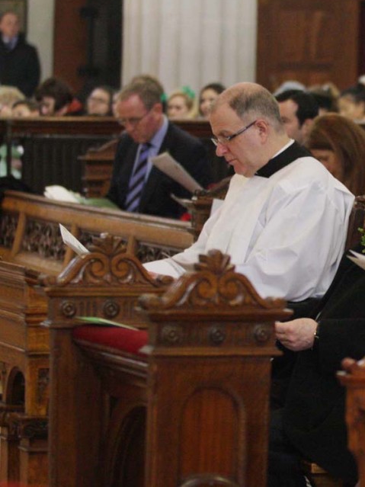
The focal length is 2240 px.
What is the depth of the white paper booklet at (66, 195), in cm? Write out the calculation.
Edges: (44, 190), (83, 199)
True size ≈ 24.8 cm
Apparent size = √((83 - 44)² + (199 - 190)²) = 40 px
Distance from the camera = focal length × true size / apparent size = 2240 × 24.8 / 40 = 1388.8 cm
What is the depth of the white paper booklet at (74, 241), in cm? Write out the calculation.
Edges: (58, 224), (88, 253)
True size ≈ 12.9 cm
Apparent size = √((88 - 58)² + (253 - 224)²) = 42 px
Distance from the camera = focal length × true size / apparent size = 2240 × 12.9 / 42 = 688.0 cm
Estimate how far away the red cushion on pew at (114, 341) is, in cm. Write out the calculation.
Edges: (73, 332), (147, 343)
True size ≈ 17.9 cm
Apparent size = √((147 - 73)² + (343 - 332)²) = 75 px
Distance from the camera = focal length × true size / apparent size = 2240 × 17.9 / 75 = 534.6 cm
